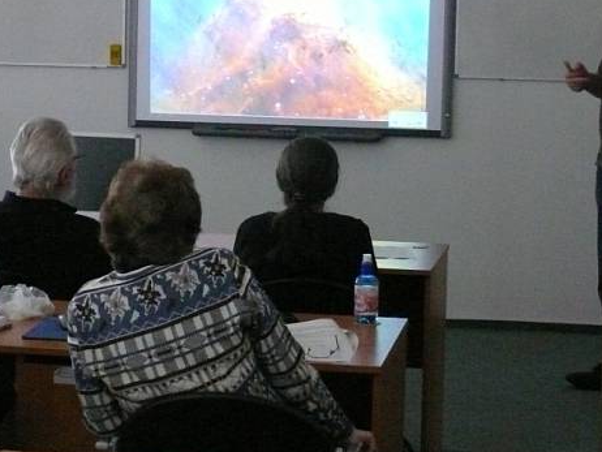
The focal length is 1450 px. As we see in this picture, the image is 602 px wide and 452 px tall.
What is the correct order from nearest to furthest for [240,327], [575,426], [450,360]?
[240,327], [575,426], [450,360]

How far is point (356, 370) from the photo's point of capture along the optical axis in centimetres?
364

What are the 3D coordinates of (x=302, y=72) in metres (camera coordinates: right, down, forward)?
(0.01, -0.80, 7.52)

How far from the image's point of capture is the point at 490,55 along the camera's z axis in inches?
288

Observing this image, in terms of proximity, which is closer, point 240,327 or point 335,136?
point 240,327

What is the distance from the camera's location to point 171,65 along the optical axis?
765 centimetres

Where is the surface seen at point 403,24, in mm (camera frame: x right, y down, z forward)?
(522, -1030, 7364)

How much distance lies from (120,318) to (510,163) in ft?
15.4

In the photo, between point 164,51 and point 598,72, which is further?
point 164,51

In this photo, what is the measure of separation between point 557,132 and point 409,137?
2.46ft

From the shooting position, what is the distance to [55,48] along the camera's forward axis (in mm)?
7789

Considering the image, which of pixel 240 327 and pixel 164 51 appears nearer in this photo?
pixel 240 327

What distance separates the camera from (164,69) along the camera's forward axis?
767 centimetres

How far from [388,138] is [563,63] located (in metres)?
0.97

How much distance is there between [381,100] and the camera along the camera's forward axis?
7457 mm

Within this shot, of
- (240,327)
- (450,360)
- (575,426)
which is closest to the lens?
(240,327)

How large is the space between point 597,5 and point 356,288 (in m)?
3.56

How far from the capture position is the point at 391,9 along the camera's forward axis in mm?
7366

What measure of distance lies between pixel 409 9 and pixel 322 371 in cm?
391

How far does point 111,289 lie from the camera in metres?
3.00

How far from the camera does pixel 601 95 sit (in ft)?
20.4

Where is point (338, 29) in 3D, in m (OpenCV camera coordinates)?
(0.19, -1.02, 7.45)

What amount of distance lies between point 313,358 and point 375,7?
3.99 m
